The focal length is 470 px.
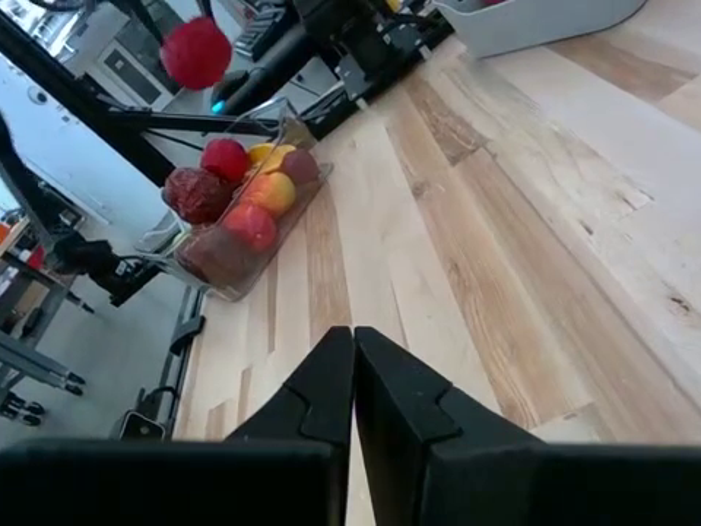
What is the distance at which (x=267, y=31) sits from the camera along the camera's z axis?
3.796ft

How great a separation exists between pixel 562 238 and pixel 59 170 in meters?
4.412

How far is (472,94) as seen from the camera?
20.22 inches

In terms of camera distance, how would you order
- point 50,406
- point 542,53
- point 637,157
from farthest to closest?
point 50,406 → point 542,53 → point 637,157

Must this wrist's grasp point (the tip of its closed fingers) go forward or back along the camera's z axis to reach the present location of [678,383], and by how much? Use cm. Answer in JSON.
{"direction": "forward", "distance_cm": 11.7}

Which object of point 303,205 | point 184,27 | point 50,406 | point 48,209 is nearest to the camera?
point 184,27

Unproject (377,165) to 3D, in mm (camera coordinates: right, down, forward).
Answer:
(30, -111, 551)

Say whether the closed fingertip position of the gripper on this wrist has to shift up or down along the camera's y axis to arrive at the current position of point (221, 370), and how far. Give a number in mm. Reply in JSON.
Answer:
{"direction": "down", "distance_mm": 93}

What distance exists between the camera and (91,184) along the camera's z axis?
3.962 metres

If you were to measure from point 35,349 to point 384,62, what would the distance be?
3.356 metres

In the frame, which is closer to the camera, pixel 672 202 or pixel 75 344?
pixel 672 202

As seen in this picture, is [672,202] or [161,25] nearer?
[672,202]

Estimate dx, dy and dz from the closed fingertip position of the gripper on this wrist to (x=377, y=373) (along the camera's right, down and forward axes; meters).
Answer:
(0.004, -0.001, -0.029)

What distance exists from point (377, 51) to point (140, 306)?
327.7 centimetres

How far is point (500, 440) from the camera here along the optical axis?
0.060 metres

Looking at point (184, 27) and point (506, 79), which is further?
point (506, 79)

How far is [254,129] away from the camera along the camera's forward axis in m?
0.709

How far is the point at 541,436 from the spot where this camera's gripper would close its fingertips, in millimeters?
181

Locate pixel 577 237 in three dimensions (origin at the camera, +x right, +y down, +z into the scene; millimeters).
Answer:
(142, -16, 312)

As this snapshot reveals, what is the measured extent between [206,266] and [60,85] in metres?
0.361

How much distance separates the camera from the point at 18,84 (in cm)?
348.1

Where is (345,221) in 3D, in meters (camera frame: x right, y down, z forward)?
(-0.007, -0.045, 0.519)

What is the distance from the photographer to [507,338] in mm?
297

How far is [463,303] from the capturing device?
337 mm

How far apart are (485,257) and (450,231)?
0.052 m

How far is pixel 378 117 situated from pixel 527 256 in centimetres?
37.1

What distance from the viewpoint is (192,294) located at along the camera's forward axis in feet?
2.141
